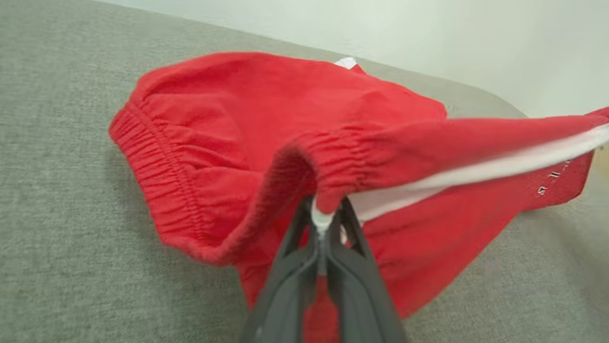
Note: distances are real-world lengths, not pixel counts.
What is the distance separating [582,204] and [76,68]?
19.29 inches

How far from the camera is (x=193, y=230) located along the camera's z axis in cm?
13.5

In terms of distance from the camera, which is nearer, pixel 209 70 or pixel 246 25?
pixel 209 70

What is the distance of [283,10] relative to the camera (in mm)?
588

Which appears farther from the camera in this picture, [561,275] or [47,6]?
[47,6]

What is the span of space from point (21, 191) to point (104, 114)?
6.5 centimetres

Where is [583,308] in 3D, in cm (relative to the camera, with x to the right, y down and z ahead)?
(20.8, 10.2, 23.7)

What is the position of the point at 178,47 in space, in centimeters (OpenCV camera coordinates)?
(-10.5, -10.4, 30.0)

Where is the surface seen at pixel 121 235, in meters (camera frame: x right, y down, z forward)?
(-0.079, 0.028, 0.149)

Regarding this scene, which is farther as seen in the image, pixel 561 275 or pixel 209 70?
pixel 561 275

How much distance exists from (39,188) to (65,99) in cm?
6.8

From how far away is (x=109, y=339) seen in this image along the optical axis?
0.396 ft

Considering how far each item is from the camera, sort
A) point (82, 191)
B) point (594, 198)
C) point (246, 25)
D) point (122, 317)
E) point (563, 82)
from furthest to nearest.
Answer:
point (563, 82) → point (246, 25) → point (594, 198) → point (82, 191) → point (122, 317)

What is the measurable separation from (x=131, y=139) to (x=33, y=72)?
10.6 cm

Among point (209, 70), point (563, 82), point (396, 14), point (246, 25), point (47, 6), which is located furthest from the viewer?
point (563, 82)

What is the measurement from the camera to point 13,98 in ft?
0.604

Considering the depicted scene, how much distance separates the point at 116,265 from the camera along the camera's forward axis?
13.9 centimetres

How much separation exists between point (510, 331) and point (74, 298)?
227mm

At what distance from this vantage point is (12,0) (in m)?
0.274

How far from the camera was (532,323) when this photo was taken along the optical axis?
0.207 m

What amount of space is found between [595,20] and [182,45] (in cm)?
100.6

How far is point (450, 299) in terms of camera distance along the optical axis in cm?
19.6

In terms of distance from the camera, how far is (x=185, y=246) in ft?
0.433
